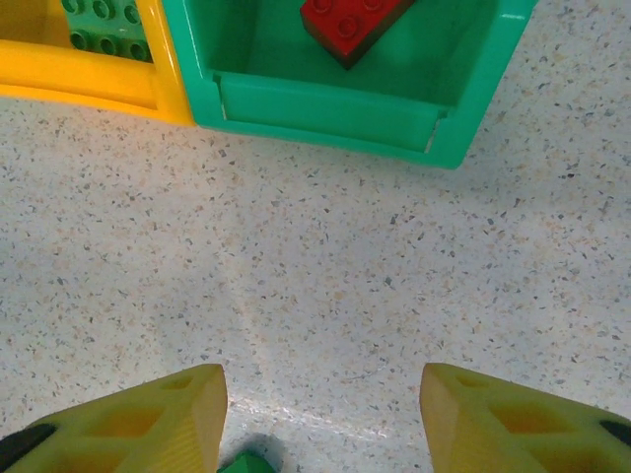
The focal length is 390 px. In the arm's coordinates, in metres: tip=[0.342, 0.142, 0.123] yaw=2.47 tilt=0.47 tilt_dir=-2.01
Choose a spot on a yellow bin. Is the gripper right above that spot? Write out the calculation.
Yellow bin: at (42, 68)
Where the gripper would land: (346, 304)
Offset right in the picture ≈ -0.135 m
Offset up in the picture ≈ 0.115 m
Picture right, in the arm's axes = (cos(yaw), sin(yaw)) = (cos(2.47), sin(2.47)) = (-0.783, 0.622)
Picture up, in the arm's axes = (-sin(yaw), cos(yaw)) = (-0.622, -0.783)
Move = offset right × picture right + offset up × picture up = -0.135 × (-0.783, 0.622) + 0.115 × (-0.622, -0.783) = (0.034, -0.174) m
New position = tip + move = (0.342, 0.142) + (0.034, -0.174) = (0.376, -0.032) m
Distance to move = √(0.034² + (-0.174)²) = 0.177 m
Lined up (within 0.02 m)? 0.177 ≥ 0.02, so no
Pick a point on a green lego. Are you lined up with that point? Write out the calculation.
Green lego: at (105, 27)
Where the gripper would land: (346, 304)
Offset right in the picture ≈ -0.111 m
Offset up in the picture ≈ 0.138 m
Picture right, in the arm's axes = (cos(yaw), sin(yaw)) = (cos(2.47), sin(2.47)) = (-0.783, 0.622)
Picture up, in the arm's axes = (-sin(yaw), cos(yaw)) = (-0.622, -0.783)
Move = offset right × picture right + offset up × picture up = -0.111 × (-0.783, 0.622) + 0.138 × (-0.622, -0.783) = (0.001, -0.177) m
New position = tip + move = (0.342, 0.142) + (0.001, -0.177) = (0.343, -0.035) m
Distance to move = √(0.001² + (-0.177)²) = 0.177 m
Lined up (within 0.02 m)? 0.177 ≥ 0.02, so no
